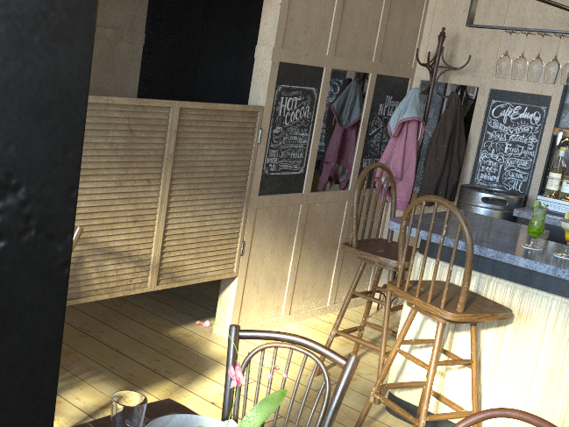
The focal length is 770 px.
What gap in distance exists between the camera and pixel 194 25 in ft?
19.3

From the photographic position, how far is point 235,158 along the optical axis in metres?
4.29

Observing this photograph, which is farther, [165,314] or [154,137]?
[165,314]

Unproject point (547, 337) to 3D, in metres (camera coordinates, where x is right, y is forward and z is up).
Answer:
(1.10, 3.52, -0.53)

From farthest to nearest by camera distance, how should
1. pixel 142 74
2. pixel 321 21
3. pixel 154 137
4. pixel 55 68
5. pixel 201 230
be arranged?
pixel 142 74
pixel 321 21
pixel 201 230
pixel 154 137
pixel 55 68

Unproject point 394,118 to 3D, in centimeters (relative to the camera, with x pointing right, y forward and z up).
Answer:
(70, 523, 62)

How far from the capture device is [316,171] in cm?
494

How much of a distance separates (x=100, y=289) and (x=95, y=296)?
0.05 m

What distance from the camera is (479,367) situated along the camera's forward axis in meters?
3.70

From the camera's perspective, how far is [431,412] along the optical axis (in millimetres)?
3866

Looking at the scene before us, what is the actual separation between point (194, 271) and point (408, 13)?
7.76 ft

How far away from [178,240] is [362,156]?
1.72 metres

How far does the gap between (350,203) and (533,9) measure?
5.32ft

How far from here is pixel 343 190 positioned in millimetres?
5230

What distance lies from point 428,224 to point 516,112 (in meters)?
1.68

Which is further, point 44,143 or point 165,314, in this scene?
point 165,314

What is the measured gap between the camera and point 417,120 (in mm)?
5176

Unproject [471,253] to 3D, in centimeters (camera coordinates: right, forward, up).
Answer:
(72, 319, -16)

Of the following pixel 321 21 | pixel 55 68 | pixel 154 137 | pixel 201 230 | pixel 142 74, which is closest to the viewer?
pixel 55 68

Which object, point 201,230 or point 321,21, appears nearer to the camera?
point 201,230

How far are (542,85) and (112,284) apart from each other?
2971 millimetres

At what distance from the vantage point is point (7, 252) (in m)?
0.26

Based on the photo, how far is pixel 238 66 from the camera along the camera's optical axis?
5.77 metres
